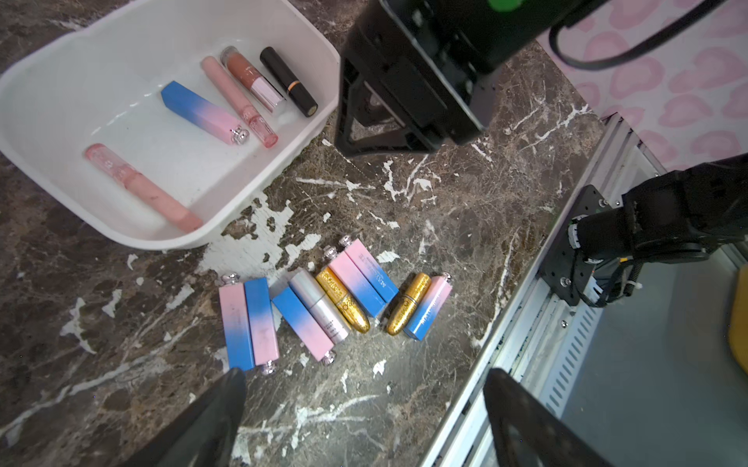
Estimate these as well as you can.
In the wrist camera view, aligning the jaws with the white storage box at 79,93 takes a move of 0.233 m to the left and 0.087 m up.
The forward distance from the fingertips along the gripper's pointing direction to the gold lipstick at 414,294 is 0.165 m.
The camera is separated from the white storage box at 79,93 by 0.213 m.
